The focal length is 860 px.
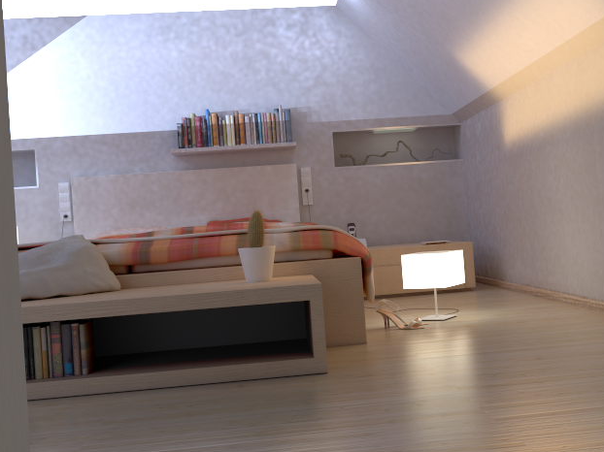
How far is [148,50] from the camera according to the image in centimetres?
657

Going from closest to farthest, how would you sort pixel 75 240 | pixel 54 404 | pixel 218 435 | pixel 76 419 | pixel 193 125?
pixel 218 435 < pixel 76 419 < pixel 54 404 < pixel 75 240 < pixel 193 125

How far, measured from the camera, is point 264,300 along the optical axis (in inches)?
115

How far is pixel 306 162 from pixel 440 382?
13.6ft

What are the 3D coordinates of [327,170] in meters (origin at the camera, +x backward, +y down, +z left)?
(-6.62, -0.43, -0.20)

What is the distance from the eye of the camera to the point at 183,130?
251 inches

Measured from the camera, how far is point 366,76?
663 centimetres

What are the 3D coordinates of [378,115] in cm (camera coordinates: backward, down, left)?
(-663, -85, -59)

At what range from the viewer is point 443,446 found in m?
1.86

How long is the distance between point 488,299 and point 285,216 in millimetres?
1961

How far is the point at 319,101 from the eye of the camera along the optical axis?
662 cm

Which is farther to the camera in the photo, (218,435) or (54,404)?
(54,404)

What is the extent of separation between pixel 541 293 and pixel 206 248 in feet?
7.18

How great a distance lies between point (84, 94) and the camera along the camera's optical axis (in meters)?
6.55

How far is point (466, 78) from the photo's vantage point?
5.65 meters

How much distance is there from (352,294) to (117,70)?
12.1 feet

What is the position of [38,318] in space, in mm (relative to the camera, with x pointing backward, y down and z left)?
(-2890, 301, 855)

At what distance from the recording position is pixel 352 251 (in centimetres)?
367

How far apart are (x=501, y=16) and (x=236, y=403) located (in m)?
2.74

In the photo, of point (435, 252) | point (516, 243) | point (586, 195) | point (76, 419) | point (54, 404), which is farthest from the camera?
point (516, 243)

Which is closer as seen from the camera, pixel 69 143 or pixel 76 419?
pixel 76 419

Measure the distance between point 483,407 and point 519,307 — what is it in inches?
92.3
